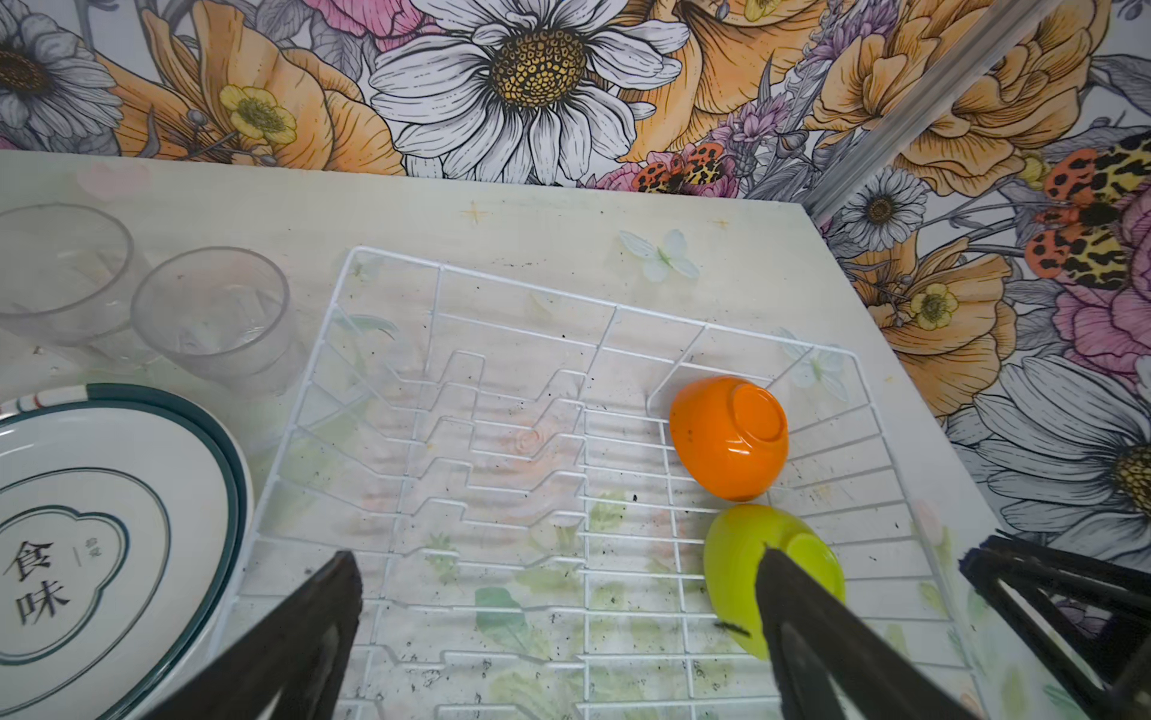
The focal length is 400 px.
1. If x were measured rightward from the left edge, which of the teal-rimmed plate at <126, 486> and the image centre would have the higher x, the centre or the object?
The centre.
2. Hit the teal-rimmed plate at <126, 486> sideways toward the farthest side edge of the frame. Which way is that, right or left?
Right.
